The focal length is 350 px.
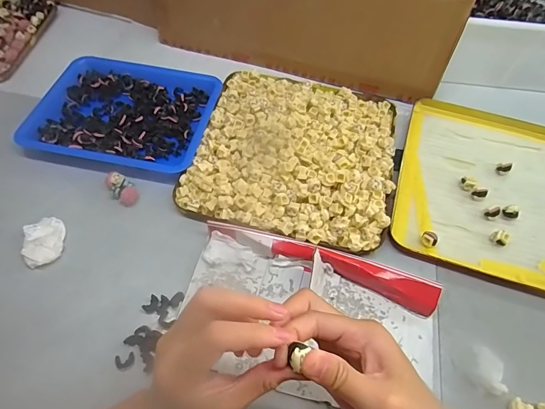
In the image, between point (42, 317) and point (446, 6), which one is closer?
point (42, 317)

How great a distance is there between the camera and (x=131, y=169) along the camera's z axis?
422mm

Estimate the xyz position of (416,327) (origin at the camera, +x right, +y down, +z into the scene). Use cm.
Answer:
(13.9, 11.8, 34.1)

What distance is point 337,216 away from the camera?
38.2 cm

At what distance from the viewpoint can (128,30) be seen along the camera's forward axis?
1.951ft

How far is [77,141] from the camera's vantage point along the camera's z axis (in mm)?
420

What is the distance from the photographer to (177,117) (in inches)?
18.32

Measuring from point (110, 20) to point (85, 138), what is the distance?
290 mm

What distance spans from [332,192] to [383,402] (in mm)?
234

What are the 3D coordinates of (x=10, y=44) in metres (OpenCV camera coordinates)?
(-0.394, -0.240, 0.533)

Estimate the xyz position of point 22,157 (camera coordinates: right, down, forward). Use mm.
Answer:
(-308, -58, 436)

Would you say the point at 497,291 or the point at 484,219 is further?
the point at 484,219

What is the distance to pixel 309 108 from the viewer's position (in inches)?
18.10

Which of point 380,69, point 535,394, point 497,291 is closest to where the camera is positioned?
point 535,394

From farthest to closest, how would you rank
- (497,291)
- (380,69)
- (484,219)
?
1. (380,69)
2. (484,219)
3. (497,291)

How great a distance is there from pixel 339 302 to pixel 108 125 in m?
0.346

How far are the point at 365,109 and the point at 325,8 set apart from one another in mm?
142

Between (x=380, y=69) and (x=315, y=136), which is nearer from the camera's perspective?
(x=315, y=136)

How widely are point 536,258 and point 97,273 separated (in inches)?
18.21

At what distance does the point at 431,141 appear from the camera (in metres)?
0.467

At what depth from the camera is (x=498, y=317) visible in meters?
0.346

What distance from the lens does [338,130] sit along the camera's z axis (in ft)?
1.505

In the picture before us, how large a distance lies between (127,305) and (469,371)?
1.067ft
